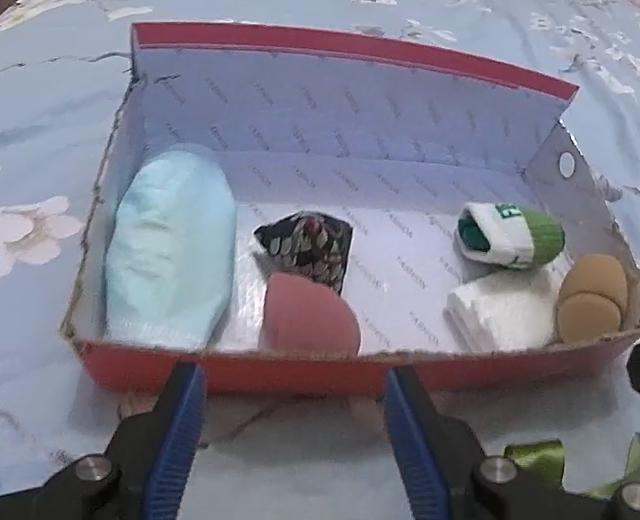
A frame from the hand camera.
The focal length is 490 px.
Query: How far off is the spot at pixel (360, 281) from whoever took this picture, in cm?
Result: Roughly 25.8 centimeters.
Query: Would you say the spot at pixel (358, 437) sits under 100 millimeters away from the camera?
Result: No.
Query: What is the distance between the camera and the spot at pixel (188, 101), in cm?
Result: Roughly 27.1 centimeters.
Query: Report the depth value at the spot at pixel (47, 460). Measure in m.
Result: Roughly 0.169 meters.
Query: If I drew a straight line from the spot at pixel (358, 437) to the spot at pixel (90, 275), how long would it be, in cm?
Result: Roughly 13.6 centimeters.
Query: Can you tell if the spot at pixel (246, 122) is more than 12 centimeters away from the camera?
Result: Yes.
